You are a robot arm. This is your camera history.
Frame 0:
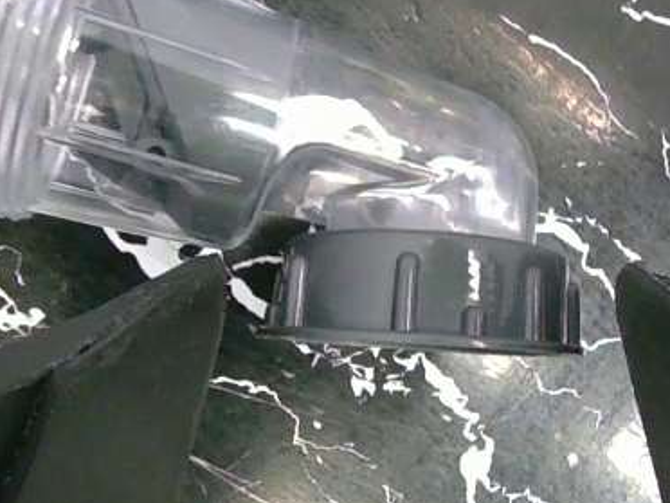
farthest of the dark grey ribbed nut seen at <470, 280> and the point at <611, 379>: The point at <611, 379>
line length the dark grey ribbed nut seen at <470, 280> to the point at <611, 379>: 99 millimetres
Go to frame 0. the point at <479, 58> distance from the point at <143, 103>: 97 millimetres
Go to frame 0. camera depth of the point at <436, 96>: 145 millimetres
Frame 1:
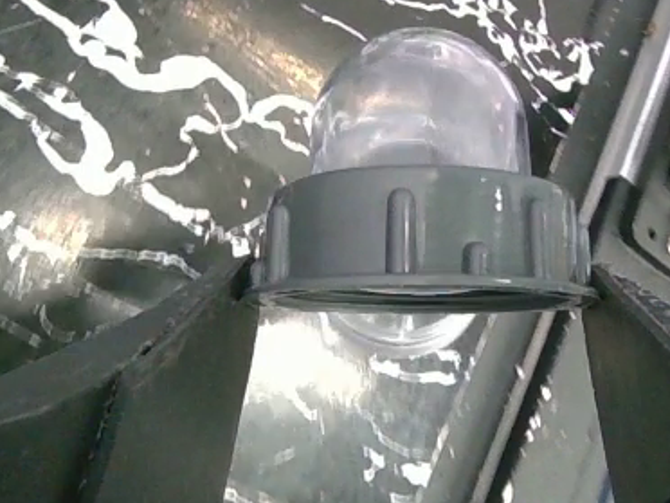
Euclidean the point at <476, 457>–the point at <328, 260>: 241 millimetres
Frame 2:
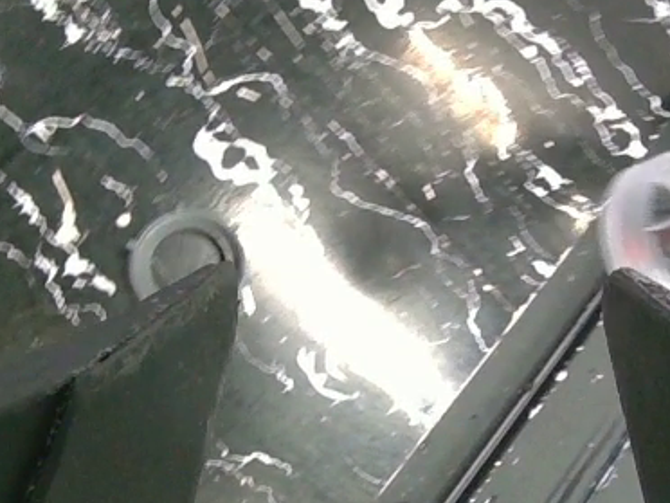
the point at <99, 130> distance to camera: 363 millimetres
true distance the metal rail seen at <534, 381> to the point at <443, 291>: 79 millimetres
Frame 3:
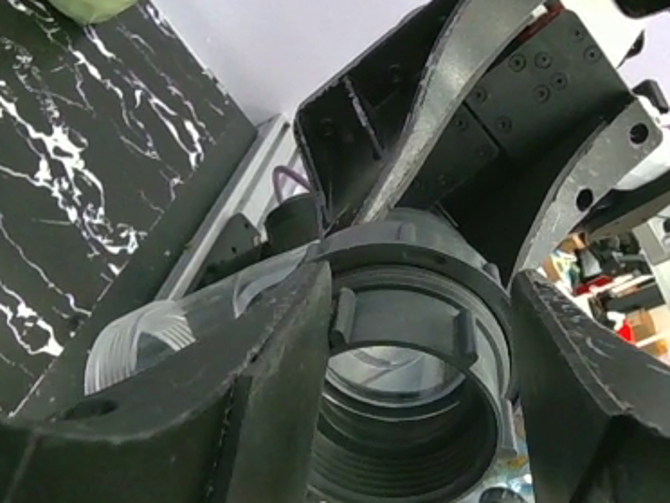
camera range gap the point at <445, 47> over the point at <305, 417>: 83 millimetres
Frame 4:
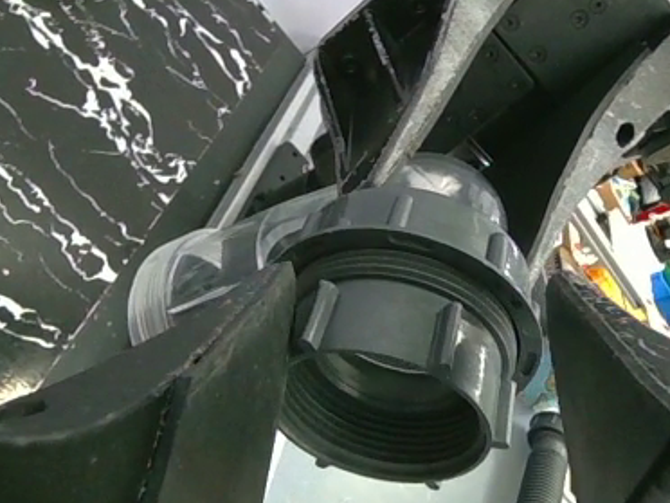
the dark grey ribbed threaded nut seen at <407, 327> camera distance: 140 millimetres
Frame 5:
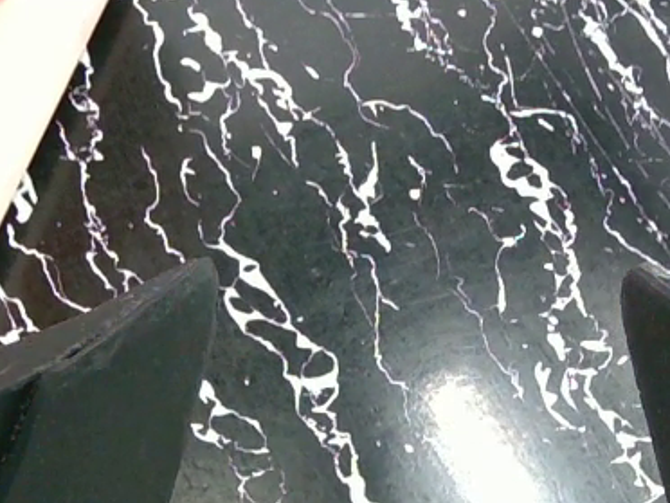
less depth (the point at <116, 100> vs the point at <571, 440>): The point at <571, 440>
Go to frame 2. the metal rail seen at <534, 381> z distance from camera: 413 millimetres
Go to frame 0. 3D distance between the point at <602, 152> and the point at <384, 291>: 100 millimetres
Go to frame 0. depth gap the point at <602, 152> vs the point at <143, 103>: 70 millimetres
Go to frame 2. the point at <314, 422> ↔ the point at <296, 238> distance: 97 millimetres
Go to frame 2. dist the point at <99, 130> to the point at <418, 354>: 204 millimetres
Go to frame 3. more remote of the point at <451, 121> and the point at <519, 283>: The point at <451, 121>
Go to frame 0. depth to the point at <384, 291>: 126 millimetres
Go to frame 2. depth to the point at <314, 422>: 381 millimetres
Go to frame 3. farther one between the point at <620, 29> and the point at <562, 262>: The point at <562, 262>
